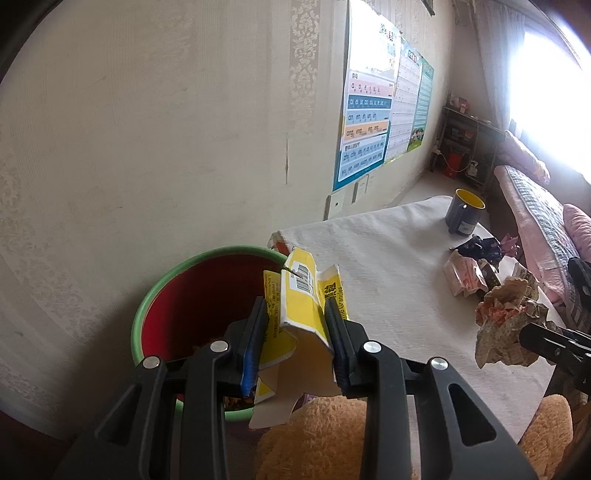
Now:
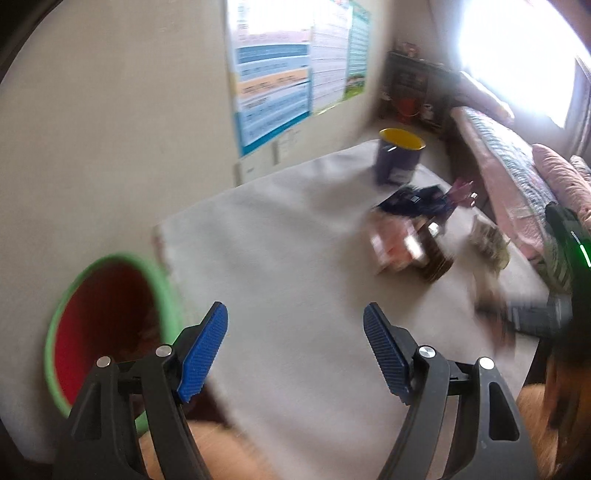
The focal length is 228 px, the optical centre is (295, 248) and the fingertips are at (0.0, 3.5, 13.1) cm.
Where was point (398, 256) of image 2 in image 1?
[471, 283]
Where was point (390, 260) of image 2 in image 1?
[465, 286]
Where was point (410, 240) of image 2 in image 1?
[478, 274]
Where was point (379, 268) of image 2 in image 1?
[459, 291]
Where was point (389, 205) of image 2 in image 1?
[464, 248]
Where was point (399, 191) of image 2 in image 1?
[472, 238]
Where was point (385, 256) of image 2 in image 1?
[462, 283]
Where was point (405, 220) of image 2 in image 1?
[473, 260]
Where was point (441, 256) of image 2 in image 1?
[497, 287]
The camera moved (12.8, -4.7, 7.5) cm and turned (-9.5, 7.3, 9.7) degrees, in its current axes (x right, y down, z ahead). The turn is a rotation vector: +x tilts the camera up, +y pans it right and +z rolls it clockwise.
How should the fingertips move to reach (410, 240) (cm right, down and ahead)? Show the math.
In image 1: (478, 274)
Lens distortion: large, but it mostly cancels out here
Without the rotation = (478, 274) rotated by (9.5, -7.3, -9.7) degrees = (434, 209)
Disparity in y = 209 − 240 = -31 px
Pixels from centre = 209 − 248 = -39 px
Depth = (focal length × move down − pixels from centre × move ahead) ÷ disparity = (228 × (-4.7) − (-39) × 7.5) ÷ (-31) = (-1071.6 − (-292.5)) ÷ (-31) = -779.1 ÷ (-31) = 25.1 cm
Right of the camera ≈ 13.9 cm
Down from the camera ≈ -0.9 cm
From the fingertips = (right, down, depth) − fingertips = (13.9, -0.9, 25.1) − (0.0, 3.5, 13.1) = (13.9, -4.4, 12.0) cm
Is that point where the fingertips would close? no
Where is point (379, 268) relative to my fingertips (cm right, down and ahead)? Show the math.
In image 1: (459, 291)
Lens distortion: too large to triangulate
Estimated depth ≈ 26.0 cm
Right of the camera ≈ 10.2 cm
Down from the camera ≈ 2.4 cm
From the fingertips = (right, down, depth) − fingertips = (10.2, 2.4, 26.0) − (0.0, 3.5, 13.1) = (10.2, -1.1, 12.9) cm
Is that point where the fingertips would close? no
